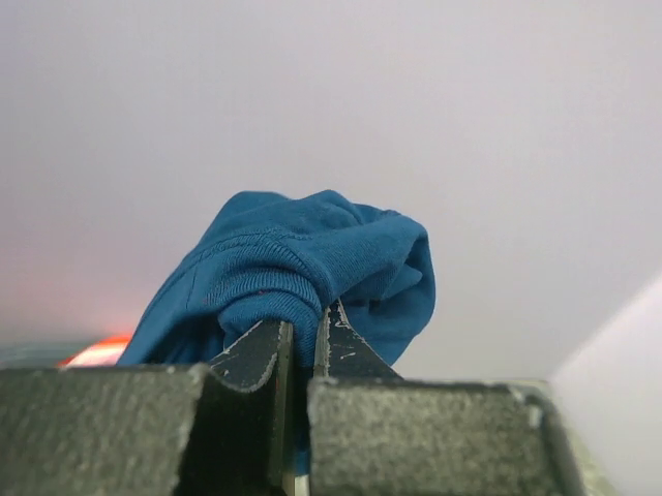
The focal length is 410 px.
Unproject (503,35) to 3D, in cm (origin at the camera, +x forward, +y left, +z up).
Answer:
(42.0, -18.2, 22.6)

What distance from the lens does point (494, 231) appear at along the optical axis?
0.622m

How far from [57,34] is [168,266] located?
0.278m

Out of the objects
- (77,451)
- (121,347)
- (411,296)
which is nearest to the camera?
(77,451)

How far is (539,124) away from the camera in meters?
0.504

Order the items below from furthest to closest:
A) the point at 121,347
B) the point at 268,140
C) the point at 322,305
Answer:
the point at 121,347
the point at 268,140
the point at 322,305

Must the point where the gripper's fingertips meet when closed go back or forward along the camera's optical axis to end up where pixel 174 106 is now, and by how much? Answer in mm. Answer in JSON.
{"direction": "forward", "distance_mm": 255}

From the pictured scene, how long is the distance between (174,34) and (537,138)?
1.456 ft

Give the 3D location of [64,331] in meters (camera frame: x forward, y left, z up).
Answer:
(0.559, 0.370, -0.113)

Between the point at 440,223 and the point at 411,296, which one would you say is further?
the point at 440,223

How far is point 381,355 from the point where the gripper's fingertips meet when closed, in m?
0.040

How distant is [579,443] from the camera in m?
0.871

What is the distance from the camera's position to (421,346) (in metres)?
0.780

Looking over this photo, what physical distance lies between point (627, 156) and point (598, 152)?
0.055 m

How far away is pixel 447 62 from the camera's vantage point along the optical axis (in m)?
0.429

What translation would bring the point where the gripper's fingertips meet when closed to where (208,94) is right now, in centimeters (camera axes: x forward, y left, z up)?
(25.4, 11.5, 17.4)

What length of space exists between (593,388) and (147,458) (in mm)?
1095

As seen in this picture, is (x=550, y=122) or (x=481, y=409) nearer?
(x=481, y=409)

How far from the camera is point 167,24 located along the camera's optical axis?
1.168ft

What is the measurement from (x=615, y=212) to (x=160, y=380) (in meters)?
0.787

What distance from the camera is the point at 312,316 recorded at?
0.363 ft

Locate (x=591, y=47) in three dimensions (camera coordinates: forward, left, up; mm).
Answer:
(449, -293, 228)

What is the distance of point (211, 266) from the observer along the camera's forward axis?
0.395ft

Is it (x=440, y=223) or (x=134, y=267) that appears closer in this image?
(x=134, y=267)

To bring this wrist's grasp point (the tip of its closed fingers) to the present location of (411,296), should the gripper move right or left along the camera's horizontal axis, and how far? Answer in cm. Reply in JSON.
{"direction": "right", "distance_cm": 4.0}

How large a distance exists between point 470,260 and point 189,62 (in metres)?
0.491

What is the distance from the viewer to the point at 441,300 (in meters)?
0.702
